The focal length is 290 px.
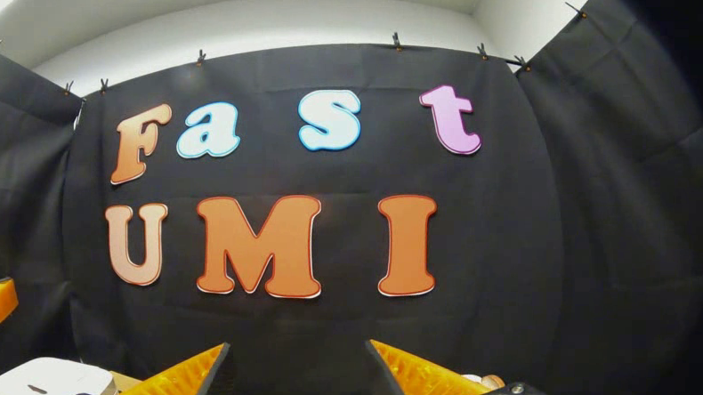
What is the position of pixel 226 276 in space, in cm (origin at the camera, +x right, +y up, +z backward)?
(-34.6, -25.2, -71.7)

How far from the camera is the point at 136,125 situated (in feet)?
2.651

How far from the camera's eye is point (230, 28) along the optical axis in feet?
3.275

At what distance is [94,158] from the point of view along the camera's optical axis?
746 millimetres

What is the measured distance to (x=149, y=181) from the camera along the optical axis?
764 mm

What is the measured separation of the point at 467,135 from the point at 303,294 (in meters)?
0.742

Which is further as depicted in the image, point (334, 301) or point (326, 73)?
point (326, 73)

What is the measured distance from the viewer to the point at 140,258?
0.707 meters

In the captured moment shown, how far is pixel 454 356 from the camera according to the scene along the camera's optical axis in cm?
67.8

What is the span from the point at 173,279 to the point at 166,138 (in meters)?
0.541

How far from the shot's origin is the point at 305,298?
2.359 feet

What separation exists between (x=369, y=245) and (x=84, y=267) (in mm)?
1026

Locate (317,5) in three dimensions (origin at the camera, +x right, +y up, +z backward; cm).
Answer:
(-9.7, 105.6, -108.1)

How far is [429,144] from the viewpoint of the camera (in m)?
0.845

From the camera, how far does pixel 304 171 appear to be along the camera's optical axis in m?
0.803

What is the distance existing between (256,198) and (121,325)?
70.8cm

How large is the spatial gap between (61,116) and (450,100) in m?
1.557

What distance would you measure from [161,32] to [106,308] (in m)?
1.469

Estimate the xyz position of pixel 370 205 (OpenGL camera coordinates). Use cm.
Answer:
(5.4, -2.6, -78.9)

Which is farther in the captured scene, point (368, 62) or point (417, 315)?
point (368, 62)

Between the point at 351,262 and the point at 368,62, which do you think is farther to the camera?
the point at 368,62
